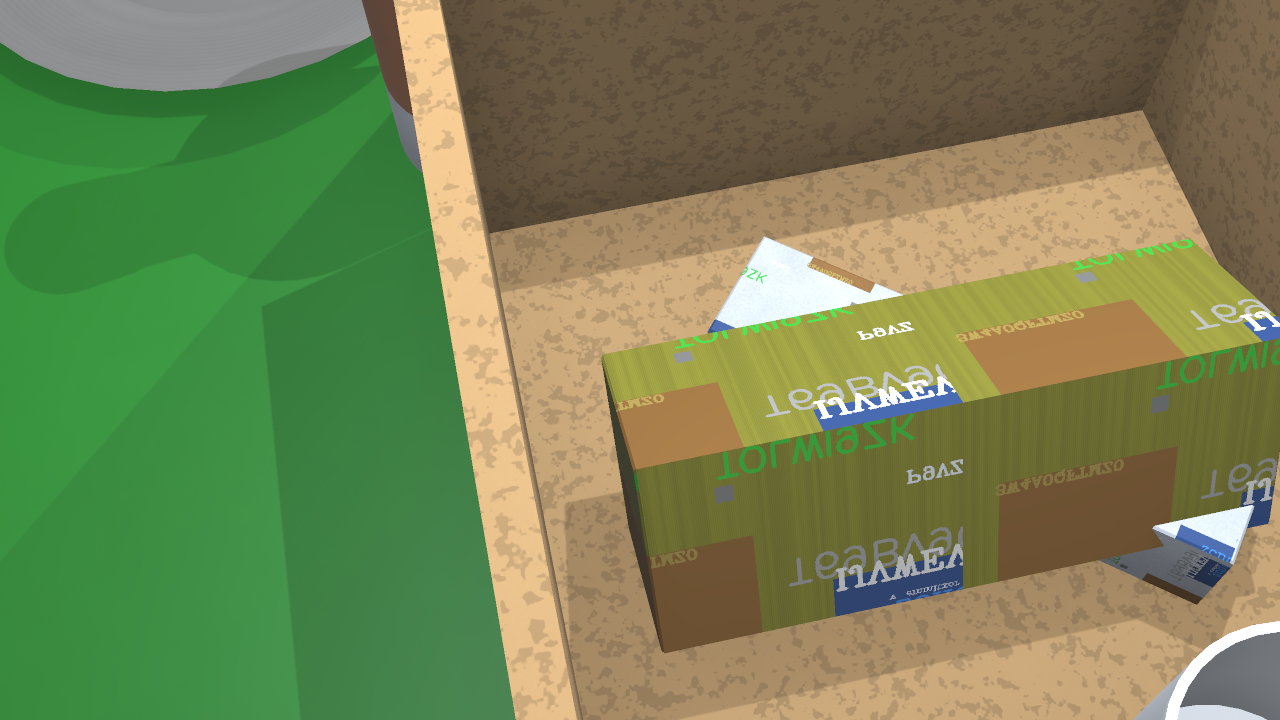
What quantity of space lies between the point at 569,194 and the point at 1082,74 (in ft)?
0.680

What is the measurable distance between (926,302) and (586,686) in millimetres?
170

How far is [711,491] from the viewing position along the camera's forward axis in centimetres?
42.1

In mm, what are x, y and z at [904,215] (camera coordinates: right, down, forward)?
(105, -58, 568)

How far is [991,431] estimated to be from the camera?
0.427 m

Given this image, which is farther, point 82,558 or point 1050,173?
point 1050,173

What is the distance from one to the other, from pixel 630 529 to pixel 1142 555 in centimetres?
17.2

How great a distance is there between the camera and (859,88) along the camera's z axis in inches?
21.22

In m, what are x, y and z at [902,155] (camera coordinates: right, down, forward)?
(0.107, -0.084, 0.583)

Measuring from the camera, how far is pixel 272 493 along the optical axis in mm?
519

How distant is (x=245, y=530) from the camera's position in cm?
51.2

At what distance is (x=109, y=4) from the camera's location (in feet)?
2.070

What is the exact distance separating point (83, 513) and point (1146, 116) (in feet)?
1.461

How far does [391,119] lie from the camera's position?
603 millimetres

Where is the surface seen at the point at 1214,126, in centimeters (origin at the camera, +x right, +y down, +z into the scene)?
(21.6, -8.8, 53.6)

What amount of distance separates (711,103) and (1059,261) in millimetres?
151

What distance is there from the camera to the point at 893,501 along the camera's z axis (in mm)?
435

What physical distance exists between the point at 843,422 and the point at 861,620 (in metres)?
0.099

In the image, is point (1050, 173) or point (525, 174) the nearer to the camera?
point (525, 174)

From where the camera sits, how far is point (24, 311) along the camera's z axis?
560 millimetres
